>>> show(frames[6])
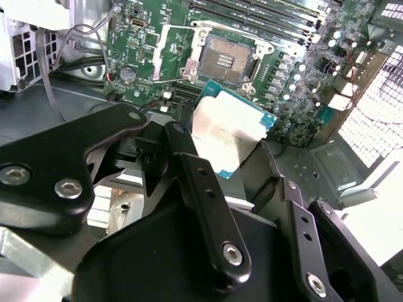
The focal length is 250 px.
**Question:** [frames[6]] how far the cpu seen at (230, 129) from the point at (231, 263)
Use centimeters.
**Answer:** I'd say 9.5 cm.

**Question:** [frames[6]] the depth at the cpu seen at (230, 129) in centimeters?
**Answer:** Close to 14.8 cm.

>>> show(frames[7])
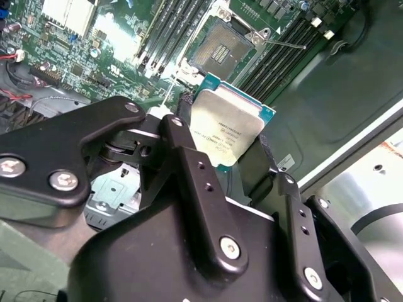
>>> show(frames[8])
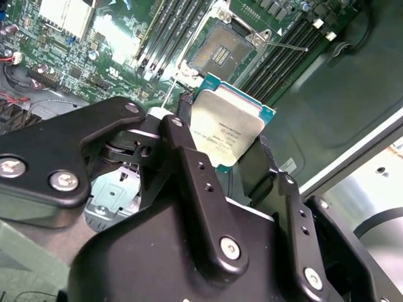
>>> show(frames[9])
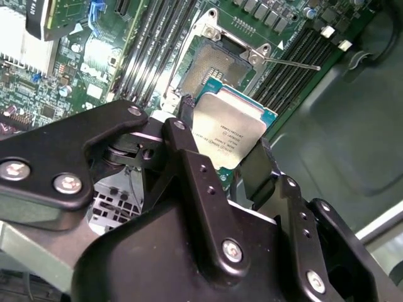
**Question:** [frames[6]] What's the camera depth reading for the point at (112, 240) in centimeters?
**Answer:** That's 6.2 cm.

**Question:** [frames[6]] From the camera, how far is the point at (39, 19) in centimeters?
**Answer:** 21.2 cm, roughly.

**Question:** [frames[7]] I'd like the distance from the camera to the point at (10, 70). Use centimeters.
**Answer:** I'd say 30.1 cm.

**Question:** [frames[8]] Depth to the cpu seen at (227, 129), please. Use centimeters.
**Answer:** Around 14.6 cm.

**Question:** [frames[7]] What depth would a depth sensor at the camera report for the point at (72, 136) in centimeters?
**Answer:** It's about 7.7 cm away.

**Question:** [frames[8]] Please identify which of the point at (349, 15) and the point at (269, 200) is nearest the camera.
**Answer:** The point at (269, 200) is closest.

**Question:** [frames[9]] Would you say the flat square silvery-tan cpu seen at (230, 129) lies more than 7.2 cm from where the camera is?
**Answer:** Yes

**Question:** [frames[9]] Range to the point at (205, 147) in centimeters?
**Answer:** 15.4 cm or so.

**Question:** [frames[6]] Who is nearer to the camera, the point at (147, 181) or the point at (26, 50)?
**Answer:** That's the point at (147, 181).

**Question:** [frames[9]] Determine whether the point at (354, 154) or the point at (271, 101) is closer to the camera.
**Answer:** The nearer one is the point at (354, 154).

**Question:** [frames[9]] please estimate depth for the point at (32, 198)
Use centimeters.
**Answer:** Around 5.6 cm.

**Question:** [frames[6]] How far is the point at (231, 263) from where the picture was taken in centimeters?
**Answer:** 6.2 cm from the camera.

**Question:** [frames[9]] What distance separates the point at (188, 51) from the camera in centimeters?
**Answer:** I'd estimate 22.2 cm.

